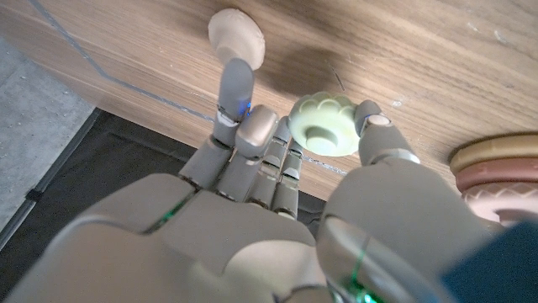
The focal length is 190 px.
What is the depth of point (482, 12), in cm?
10.2
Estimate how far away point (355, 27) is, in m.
0.13
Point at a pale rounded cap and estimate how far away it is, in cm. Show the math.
Pixel: (236, 36)
Opposite edges: (209, 39), (263, 39)
Size in pixels = 263 - 209 = 54 px
True size ≈ 4.5 cm
Distance from the camera = focal length * true size / size in pixels = 190 * 4.5 / 54 = 15.8 cm
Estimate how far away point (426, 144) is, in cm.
20.7
